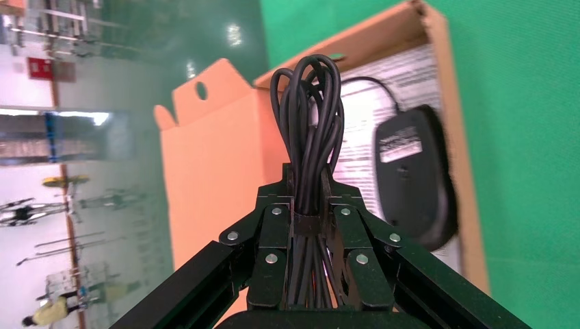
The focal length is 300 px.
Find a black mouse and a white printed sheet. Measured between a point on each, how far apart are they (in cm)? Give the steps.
Black mouse: pixel (410, 178), depth ≈ 20.6 cm
White printed sheet: pixel (390, 90), depth ≈ 23.4 cm
Offset in the image plane ≈ 6.9 cm
Depth offset = 23.4 - 20.6 = 2.8 cm
Straight-line distance = √(offset in the image plane² + depth offset²) = √(6.9² + 2.8²) = 7.4 cm
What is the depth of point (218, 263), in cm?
9.4
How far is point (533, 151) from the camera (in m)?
0.179
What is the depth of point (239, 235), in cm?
10.9
